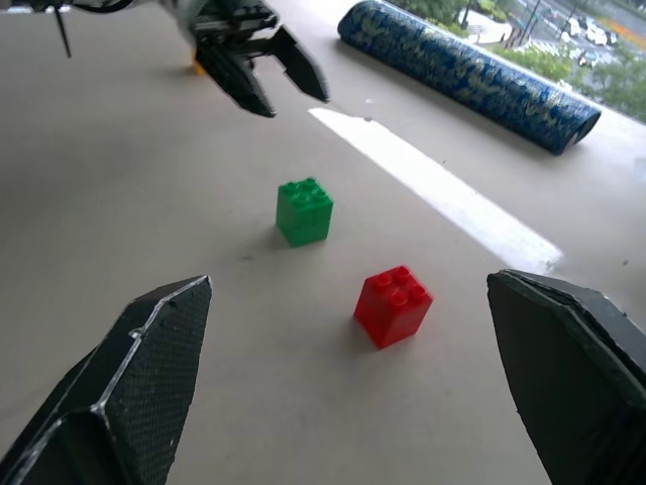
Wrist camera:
1. What's farther from the viewpoint: the surface at (584,117) or the surface at (506,259)?
A. the surface at (584,117) B. the surface at (506,259)
A
2. What is the distance between the camera and the surface at (441,262)?
A. 31.1 centimetres B. 15.1 centimetres
A
3. what depth is the surface at (588,319) at
A. 6.9 centimetres B. 3.6 centimetres C. 1.9 centimetres D. 13.2 centimetres
A
4. Does the gap between the lens and the surface at (285,403) exceed 30 centimetres?
A. No B. Yes
A
5. Tell me if the surface at (252,100) is nearer to the camera than 41 centimetres.
A. No B. Yes
B
6. I'm checking: the surface at (442,134) further than 100 centimetres from the camera?
A. Yes B. No
B
7. I'm wondering how far the surface at (506,259) is from the surface at (442,134).
A. 21.0 centimetres B. 10.3 centimetres
A
